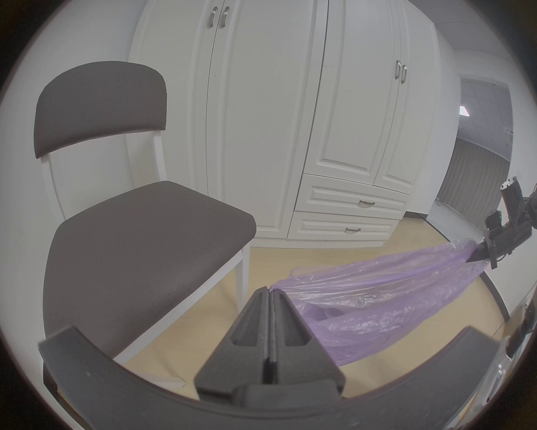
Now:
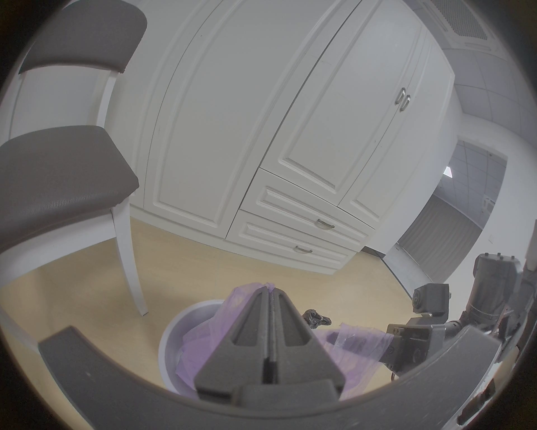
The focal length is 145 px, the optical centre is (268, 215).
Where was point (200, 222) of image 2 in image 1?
[264, 230]
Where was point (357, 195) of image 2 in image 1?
[387, 170]
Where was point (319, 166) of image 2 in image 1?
[350, 157]
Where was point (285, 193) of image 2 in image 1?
[328, 187]
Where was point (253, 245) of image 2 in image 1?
[310, 237]
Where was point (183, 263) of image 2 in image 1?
[259, 267]
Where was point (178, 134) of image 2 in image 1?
[229, 166]
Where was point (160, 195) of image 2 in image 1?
hidden
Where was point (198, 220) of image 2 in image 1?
[261, 229]
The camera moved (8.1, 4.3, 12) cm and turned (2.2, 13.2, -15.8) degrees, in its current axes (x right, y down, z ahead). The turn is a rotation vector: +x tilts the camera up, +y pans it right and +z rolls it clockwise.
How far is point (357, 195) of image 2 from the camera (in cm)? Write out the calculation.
Match in image 1: (387, 170)
Lens distortion: too large to triangulate
Depth by eye ~ 61.8 cm
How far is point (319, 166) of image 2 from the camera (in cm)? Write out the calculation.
Match in image 1: (350, 157)
Lens distortion: too large to triangulate
Depth by eye ~ 52.8 cm
